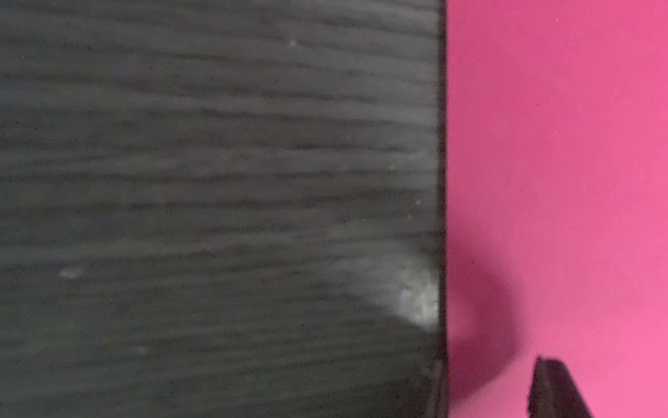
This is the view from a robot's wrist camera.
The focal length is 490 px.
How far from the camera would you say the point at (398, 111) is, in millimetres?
81
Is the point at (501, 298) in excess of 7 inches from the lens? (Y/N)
N
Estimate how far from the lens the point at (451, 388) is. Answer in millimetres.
97
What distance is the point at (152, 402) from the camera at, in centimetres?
9.1
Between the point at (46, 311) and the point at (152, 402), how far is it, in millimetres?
20
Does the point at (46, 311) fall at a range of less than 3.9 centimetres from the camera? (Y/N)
N
